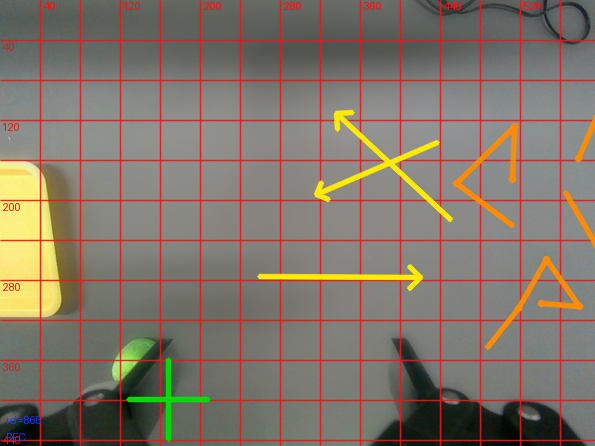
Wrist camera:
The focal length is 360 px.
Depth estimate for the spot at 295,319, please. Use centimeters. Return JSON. {"answer_cm": 62.6}
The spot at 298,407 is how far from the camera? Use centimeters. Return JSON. {"answer_cm": 65.6}
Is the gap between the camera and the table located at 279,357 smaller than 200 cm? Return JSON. {"answer": true}
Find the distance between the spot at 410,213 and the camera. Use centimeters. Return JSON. {"answer_cm": 58.6}
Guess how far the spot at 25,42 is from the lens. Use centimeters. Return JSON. {"answer_cm": 56.1}
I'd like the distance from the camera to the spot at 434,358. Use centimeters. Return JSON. {"answer_cm": 63.0}
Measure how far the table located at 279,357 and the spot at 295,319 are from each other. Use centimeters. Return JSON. {"answer_cm": 7.9}
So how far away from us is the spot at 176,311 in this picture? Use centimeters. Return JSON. {"answer_cm": 63.2}
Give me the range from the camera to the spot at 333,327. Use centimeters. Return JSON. {"answer_cm": 62.6}
